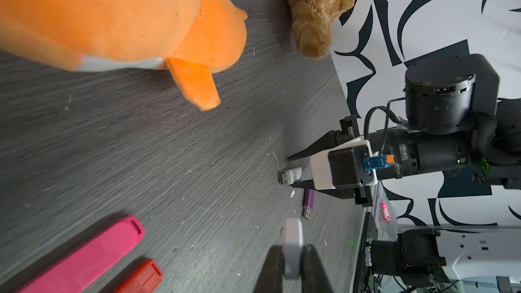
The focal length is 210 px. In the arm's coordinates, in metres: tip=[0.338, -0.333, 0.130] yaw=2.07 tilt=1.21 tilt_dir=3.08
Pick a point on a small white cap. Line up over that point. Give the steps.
Small white cap: pixel (292, 236)
Spot straight below the gripper: (163, 255)
Error right in the image ≈ -0.007 m (measured parallel to the ground, though from here the point appears right of the landing spot)
Error up in the image ≈ 0.008 m
Image right, in the arm's axes = (cos(yaw), sin(yaw)) = (cos(2.07), sin(2.07)) = (-0.479, 0.878)
Image up, in the arm's axes = (-sin(yaw), cos(yaw)) = (-0.878, -0.479)
Move = error right × image right + error up × image up = -0.007 × (-0.479, 0.878) + 0.008 × (-0.878, -0.479) = (-0.004, -0.010) m
Goal = tip + move = (0.338, -0.333) + (-0.004, -0.010) = (0.334, -0.343) m
Length of the move = √((-0.004)² + (-0.010)²) = 0.011 m
Lined up before moving (within 0.02 m)? 0.011 < 0.02, so yes
